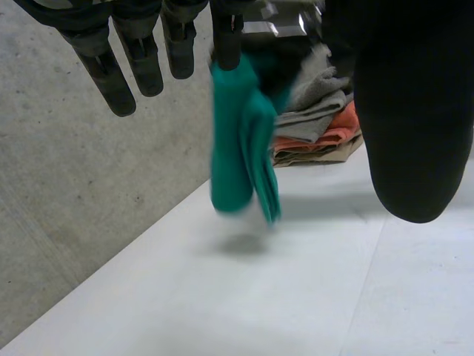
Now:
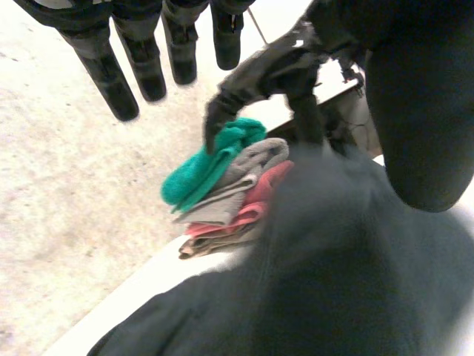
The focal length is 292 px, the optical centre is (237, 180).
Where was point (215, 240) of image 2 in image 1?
[296, 155]
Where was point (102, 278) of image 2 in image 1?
[195, 171]
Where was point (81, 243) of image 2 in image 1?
[180, 142]
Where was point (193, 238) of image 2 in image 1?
[278, 150]
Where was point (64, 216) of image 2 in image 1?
[169, 119]
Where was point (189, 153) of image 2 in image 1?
hidden
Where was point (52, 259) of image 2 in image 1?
[163, 152]
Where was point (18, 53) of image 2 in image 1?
out of view
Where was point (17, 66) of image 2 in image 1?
out of view
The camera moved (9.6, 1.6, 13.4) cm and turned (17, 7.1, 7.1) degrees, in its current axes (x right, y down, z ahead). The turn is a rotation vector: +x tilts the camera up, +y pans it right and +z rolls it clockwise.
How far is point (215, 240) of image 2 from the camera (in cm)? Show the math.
Match in image 1: (296, 155)
Lens distortion: small
Without the rotation = (296, 155) rotated by (-17, -7.1, -7.1) degrees = (261, 237)
Parallax in x = 261 - 215 = 46 px
Pixels from centre = 261 - 237 = 24 px
Depth = (focal length * move right - pixels from centre * move ahead) / parallax = (292 * 9.6 - 24 * 13.4) / 46 = (2803.2 - 321.6) / 46 = 2481.6 / 46 = 53.9 cm
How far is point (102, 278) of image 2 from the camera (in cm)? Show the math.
Match in image 1: (195, 171)
Lens distortion: small
Without the rotation = (195, 171) rotated by (-17, -7.1, -7.1) degrees = (159, 268)
Parallax in x = 159 - 102 = 57 px
Pixels from centre = 159 - 237 = -78 px
Depth = (focal length * move right - pixels from centre * move ahead) / parallax = (292 * 9.6 - (-78) * 13.4) / 57 = (2803.2 - (-1045.2)) / 57 = 3848.4 / 57 = 67.5 cm
